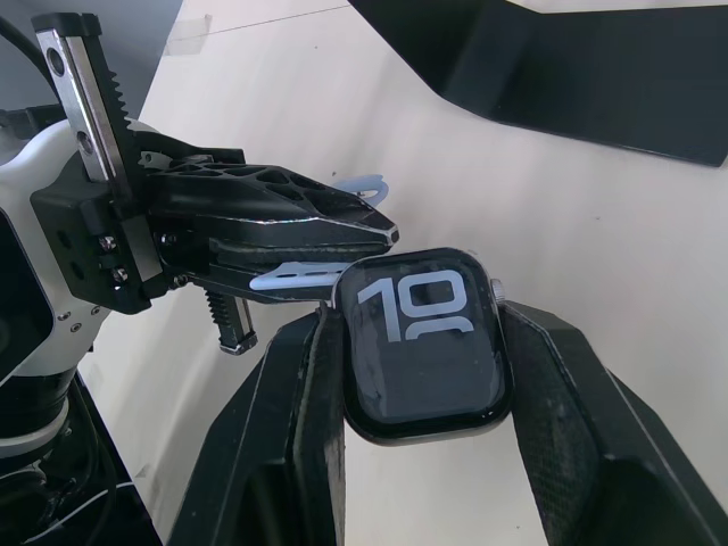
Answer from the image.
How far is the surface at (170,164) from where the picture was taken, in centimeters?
14.7
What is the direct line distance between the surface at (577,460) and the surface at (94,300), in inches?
5.5
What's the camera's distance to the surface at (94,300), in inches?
5.4
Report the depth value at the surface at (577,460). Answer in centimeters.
6.2
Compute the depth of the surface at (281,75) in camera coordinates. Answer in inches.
13.3
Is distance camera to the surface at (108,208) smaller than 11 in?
yes
